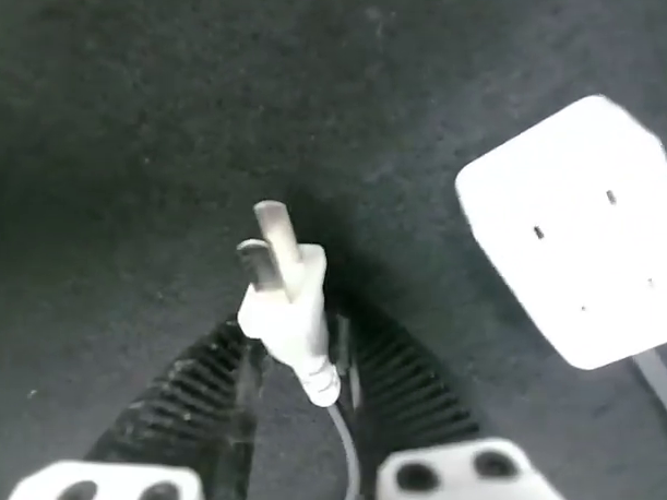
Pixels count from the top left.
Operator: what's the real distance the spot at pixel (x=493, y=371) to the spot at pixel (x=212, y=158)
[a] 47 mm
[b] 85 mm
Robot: [b]
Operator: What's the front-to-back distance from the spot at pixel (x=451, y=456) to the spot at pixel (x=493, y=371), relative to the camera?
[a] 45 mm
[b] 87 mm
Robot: [a]
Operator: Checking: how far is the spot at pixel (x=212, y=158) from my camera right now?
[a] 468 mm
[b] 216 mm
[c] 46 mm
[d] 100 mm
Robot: [d]
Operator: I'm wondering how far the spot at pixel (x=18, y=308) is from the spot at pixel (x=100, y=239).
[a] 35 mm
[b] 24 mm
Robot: [a]
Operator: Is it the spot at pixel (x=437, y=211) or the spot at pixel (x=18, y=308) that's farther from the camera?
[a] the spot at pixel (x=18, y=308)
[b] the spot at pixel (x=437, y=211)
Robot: [a]
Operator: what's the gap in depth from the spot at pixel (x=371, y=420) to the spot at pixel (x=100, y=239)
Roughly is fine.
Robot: 21 mm
